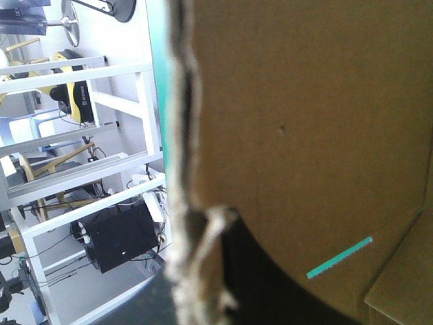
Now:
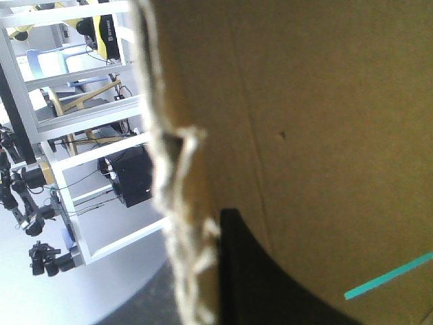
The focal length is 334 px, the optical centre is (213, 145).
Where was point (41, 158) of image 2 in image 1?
[11, 226]
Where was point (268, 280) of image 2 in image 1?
on the gripper
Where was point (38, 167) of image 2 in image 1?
[7, 235]
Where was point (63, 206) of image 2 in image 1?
[33, 276]
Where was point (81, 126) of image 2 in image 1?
[53, 191]
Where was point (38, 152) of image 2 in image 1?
[7, 219]
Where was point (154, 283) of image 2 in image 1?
on the gripper
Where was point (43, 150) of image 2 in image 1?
[13, 217]
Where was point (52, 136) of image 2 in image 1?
[22, 202]
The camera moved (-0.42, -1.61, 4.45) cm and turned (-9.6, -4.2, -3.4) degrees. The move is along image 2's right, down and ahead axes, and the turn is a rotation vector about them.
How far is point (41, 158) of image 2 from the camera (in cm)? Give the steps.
Match in image 1: (11, 226)
Lens distortion: small
Corrected for the turn = (11, 226) rotated by (9.6, 4.2, 3.4) degrees = (45, 156)
Parallax in x = 45 - 41 = 4 px, too small to triangulate
Estimated depth ~ 192.0 cm
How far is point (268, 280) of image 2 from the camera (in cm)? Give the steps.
Match in image 1: it moves with the camera, so can't triangulate
Estimated depth ~ 7.3 cm
